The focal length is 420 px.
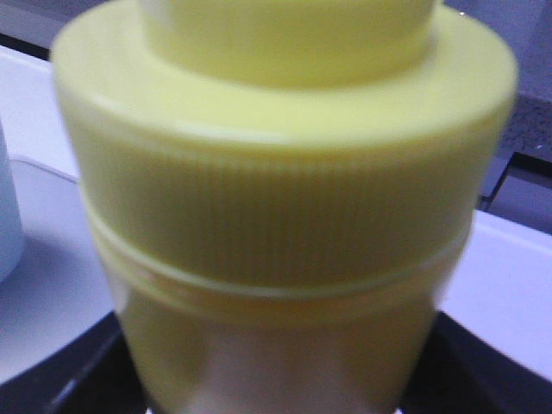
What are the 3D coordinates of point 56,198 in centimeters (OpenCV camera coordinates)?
(-11.9, 0.1, 23.5)

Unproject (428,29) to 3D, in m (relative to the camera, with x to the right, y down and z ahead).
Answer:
(0.020, -0.022, 0.056)

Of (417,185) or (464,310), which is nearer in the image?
(417,185)

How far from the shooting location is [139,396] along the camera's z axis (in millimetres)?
67

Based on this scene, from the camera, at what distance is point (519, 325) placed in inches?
9.58

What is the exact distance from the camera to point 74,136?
49 millimetres

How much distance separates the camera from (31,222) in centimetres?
21.8

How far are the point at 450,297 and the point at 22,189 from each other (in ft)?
0.834

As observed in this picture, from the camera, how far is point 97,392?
0.202 ft

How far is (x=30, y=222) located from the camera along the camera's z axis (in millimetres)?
218

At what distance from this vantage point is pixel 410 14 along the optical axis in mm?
49

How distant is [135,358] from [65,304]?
5.51 inches

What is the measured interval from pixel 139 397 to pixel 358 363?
3.9cm

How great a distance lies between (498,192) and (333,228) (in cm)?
32.4

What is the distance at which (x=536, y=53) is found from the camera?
0.327 meters

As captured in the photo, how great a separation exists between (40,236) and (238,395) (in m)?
0.199

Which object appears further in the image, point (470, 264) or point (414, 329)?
point (470, 264)

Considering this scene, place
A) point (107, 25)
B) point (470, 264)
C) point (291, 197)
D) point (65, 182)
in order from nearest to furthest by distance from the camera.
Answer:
1. point (291, 197)
2. point (107, 25)
3. point (65, 182)
4. point (470, 264)

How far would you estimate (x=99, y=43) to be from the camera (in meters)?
0.061

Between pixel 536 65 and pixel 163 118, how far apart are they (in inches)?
13.48

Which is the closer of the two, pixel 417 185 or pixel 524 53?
pixel 417 185

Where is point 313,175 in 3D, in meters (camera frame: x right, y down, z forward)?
(0.003, -0.002, 0.036)

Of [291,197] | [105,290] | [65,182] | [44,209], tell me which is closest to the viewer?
[291,197]
